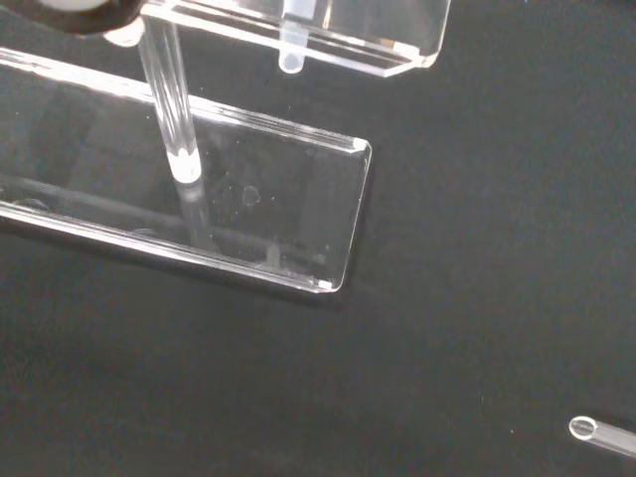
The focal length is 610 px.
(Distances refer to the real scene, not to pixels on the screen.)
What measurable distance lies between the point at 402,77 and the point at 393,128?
0.131ft

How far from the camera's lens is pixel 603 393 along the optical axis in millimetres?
330

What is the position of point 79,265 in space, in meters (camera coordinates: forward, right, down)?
(0.325, -0.128, 0.014)

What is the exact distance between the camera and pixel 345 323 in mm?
329

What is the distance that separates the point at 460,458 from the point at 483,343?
0.062m

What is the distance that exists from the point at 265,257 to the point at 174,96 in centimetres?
10.4

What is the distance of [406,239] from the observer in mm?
351

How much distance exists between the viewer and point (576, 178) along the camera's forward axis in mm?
379

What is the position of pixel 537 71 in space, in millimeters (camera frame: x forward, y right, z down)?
(407, 143, -112)

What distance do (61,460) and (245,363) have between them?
0.096m

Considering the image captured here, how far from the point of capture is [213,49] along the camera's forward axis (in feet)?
1.264

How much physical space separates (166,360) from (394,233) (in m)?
0.144

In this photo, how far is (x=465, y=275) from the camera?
1.138 feet

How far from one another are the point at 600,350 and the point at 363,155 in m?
0.174

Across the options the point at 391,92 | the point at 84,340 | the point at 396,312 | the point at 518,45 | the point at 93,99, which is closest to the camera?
the point at 84,340

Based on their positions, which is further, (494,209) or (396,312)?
(494,209)

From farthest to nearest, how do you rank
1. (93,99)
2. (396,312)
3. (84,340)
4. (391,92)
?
(391,92) > (93,99) > (396,312) > (84,340)

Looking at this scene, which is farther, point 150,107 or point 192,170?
point 150,107

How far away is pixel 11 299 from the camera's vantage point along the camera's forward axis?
315mm

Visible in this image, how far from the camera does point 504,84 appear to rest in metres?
0.399

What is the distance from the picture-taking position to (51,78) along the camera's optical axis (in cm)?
36.5

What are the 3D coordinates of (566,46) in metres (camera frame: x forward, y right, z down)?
(0.417, 0.167, -0.132)
